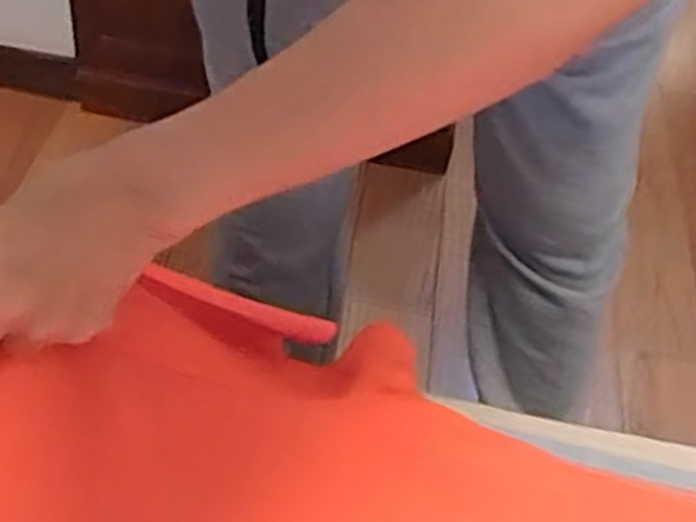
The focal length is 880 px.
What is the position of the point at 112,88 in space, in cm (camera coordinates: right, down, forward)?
(-39.5, -28.9, 143.8)

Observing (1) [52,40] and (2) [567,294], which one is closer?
(2) [567,294]

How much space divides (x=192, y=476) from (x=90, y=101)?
1.121 meters

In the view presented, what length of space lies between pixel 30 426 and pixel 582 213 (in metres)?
0.501

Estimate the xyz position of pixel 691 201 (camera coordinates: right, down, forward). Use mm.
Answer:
(556, -99, 1453)

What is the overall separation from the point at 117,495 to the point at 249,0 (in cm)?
31.6

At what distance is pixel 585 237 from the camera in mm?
769

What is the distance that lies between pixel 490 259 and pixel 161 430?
499 millimetres

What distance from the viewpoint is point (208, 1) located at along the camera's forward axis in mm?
613

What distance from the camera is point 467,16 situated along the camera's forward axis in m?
0.330

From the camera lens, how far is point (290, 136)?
0.373 metres

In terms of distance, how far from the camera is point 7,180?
132.8cm

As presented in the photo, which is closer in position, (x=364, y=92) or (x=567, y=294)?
(x=364, y=92)

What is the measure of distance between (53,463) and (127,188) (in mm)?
138

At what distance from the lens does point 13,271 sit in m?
0.379

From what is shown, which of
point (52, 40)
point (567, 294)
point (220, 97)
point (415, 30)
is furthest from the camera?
point (52, 40)

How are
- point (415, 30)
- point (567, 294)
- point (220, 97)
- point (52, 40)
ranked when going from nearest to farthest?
point (415, 30)
point (220, 97)
point (567, 294)
point (52, 40)

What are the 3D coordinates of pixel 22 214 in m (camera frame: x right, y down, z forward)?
(-0.146, -0.021, 0.387)

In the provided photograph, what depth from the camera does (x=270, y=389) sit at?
0.483m

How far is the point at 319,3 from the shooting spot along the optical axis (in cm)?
59.9

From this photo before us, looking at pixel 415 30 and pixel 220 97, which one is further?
pixel 220 97

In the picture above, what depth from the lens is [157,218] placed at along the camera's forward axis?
39.1cm

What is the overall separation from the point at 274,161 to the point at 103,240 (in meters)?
0.085
